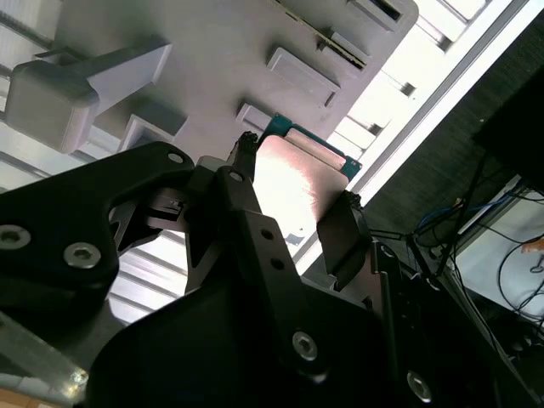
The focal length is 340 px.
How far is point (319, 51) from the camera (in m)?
0.25
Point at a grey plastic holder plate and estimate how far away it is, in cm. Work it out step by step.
Location: (284, 64)
Edge pixels: (272, 56), (333, 97)
Size in pixels = √((333 − 272)² + (97 − 56)²) = 73 px
Real size ≈ 5.5 cm
Distance from the camera = focal length × real size ÷ size in pixels = 340 × 5.5 ÷ 73 = 25.6 cm
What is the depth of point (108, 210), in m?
0.08
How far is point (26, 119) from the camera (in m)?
0.14
